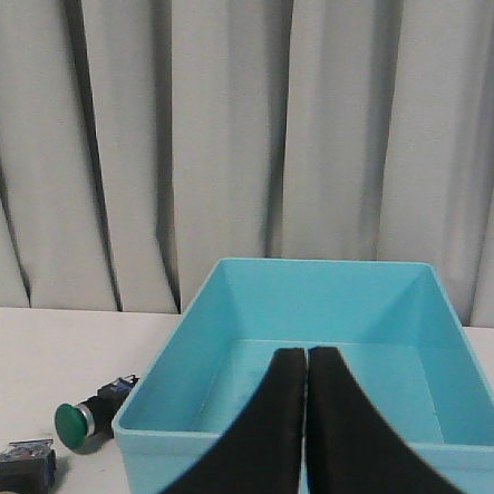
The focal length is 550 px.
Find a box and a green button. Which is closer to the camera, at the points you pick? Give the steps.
Box: at (388, 315), depth ≈ 61.4 cm
Green button: at (70, 424), depth ≈ 44.9 cm
Comparison: 44.9 < 61.4
Closer to the camera: green button
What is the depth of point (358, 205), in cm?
63.9
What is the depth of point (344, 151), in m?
0.611
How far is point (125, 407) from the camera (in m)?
0.344
